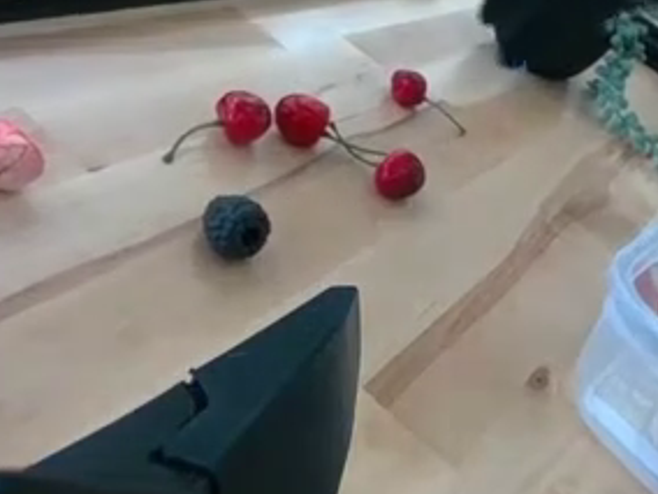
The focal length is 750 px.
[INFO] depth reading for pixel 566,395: 309 millimetres
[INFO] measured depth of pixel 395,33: 498 millimetres
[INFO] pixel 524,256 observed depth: 371 millimetres
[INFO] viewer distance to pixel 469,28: 549 millimetres
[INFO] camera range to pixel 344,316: 97 millimetres
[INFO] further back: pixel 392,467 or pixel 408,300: Pixel 408,300
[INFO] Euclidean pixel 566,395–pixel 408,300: 78 millimetres
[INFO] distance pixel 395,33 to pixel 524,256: 203 millimetres
